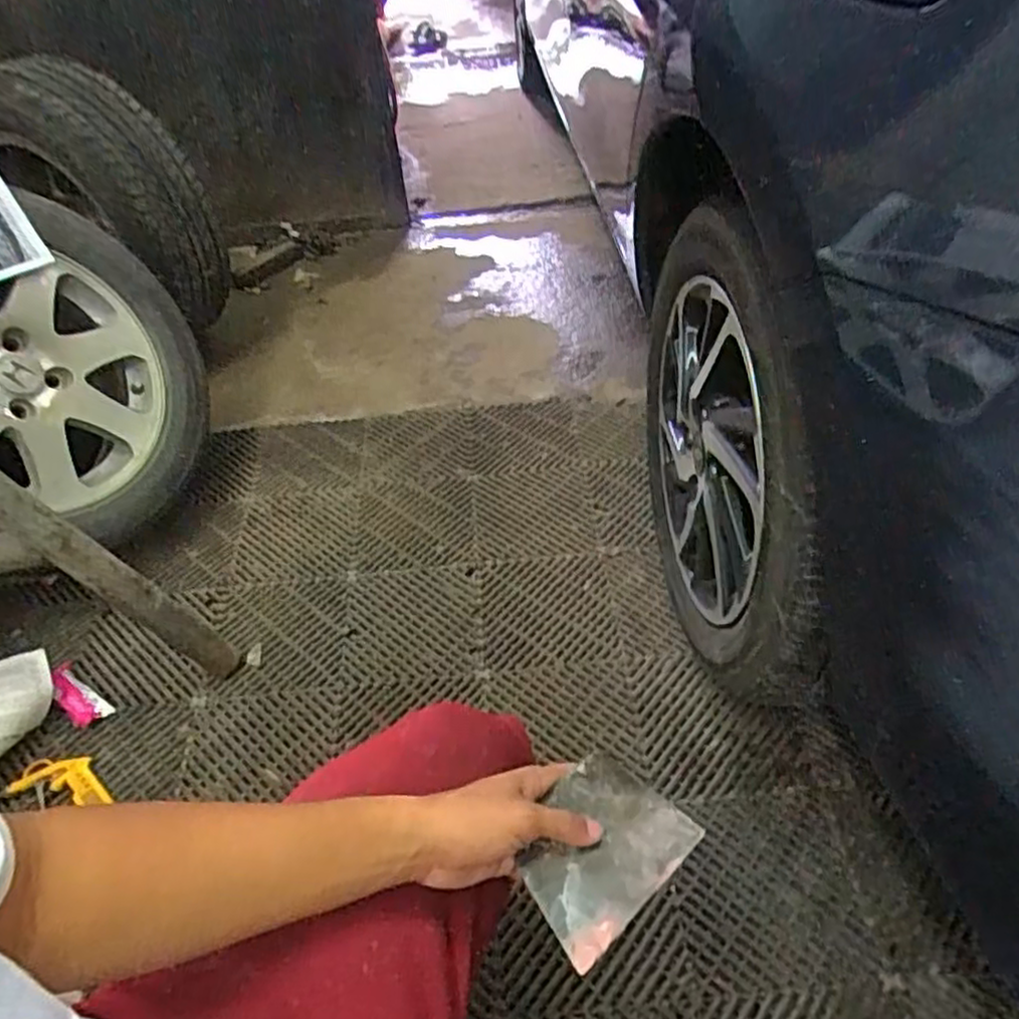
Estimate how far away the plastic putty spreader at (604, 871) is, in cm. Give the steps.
Edge pixels: (700, 825), (575, 971)
Actual size ≈ 14.1 cm
Size in the image = √((700 - 575)² + (971 - 825)²) = 192 px
Focal length ≈ 720 px
Depth = focal length · actual size / size in the image = 720 · 14.1 / 192 = 52.9 cm
